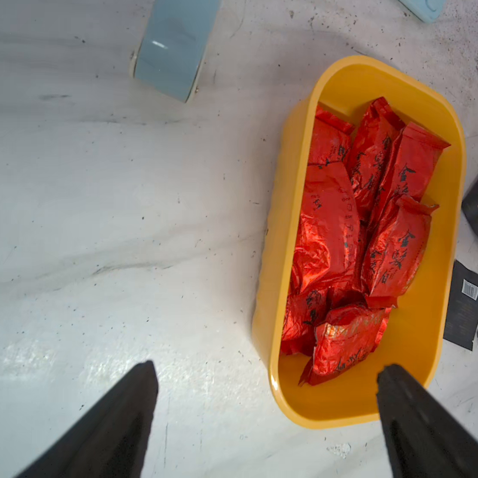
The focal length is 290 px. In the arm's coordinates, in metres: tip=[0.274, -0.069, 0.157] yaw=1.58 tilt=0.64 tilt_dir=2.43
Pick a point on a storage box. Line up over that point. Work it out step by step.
Storage box: pixel (418, 354)
Spot straight below the gripper: (191, 287)
Error right in the picture ≈ 0.190 m
Error up in the picture ≈ -0.066 m
Picture right, in the arm's axes = (cos(yaw), sin(yaw)) = (cos(1.58), sin(1.58)) = (-0.009, 1.000)
Picture up, in the arm's axes = (-sin(yaw), cos(yaw)) = (-1.000, -0.009)
Move = error right * picture right + error up * picture up = 0.190 * (-0.009, 1.000) + (-0.066) * (-1.000, -0.009) = (0.064, 0.191) m
Goal = tip + move = (0.274, -0.069) + (0.064, 0.191) = (0.338, 0.122) m
Distance to move = sqrt(0.064^2 + 0.191^2) = 0.201 m
Lined up to begin with (within 0.02 m)? 0.201 >= 0.02, so no
